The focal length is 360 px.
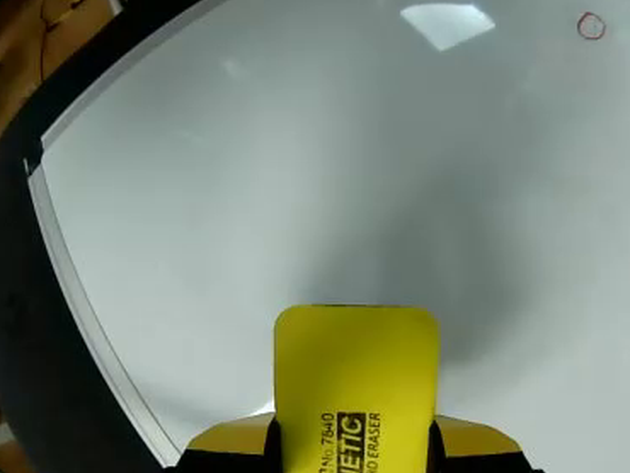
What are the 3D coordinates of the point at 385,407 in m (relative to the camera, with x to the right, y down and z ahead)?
(0.018, 0.046, 0.088)

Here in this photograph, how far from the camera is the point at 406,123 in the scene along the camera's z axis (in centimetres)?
16.7

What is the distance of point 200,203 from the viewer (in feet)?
0.570

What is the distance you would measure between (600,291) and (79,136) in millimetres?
322

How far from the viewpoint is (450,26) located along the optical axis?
17.2 centimetres

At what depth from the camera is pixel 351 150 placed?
16.8 centimetres

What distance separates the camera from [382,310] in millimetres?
94

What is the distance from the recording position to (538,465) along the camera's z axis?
0.132 m

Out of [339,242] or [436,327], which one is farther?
[339,242]

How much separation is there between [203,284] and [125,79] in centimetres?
14.7

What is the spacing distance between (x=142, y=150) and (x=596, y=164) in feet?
0.834

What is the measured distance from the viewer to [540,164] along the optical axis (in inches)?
6.11

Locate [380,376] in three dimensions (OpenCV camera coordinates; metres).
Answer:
(0.017, 0.037, 0.090)

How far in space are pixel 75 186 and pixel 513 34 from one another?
0.281 m

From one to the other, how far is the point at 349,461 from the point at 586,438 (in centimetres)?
15.2

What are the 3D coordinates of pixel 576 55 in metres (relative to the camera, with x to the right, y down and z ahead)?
(0.159, -0.121, 0.161)

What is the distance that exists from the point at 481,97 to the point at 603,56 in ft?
0.372

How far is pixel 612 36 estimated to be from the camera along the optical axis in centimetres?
16.0

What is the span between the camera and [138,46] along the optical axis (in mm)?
198

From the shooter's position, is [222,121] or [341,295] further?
[222,121]

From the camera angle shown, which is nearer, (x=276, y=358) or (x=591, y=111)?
(x=276, y=358)
